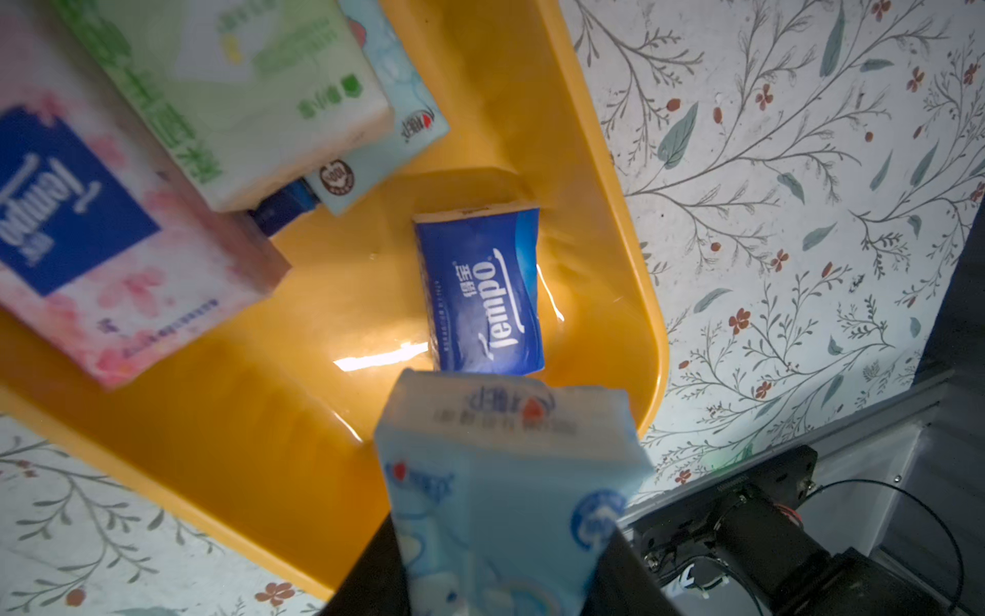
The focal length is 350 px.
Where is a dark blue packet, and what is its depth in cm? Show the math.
Position in the image: (477, 245)
Endpoints: (426, 298), (536, 287)
Size in the image = √((536 - 426)² + (298 - 287)²) = 111 px
True size ≈ 4.6 cm
Depth = focal length · true size / size in the image = 350 · 4.6 / 111 = 14.5 cm
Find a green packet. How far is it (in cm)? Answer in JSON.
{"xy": [248, 82], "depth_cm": 7.7}
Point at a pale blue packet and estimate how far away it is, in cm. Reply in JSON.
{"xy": [343, 180], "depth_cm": 11.8}
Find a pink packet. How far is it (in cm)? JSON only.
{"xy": [128, 270], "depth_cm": 8.4}
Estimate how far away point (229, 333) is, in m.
0.144
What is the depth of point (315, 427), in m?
0.165
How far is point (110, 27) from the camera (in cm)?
6.8
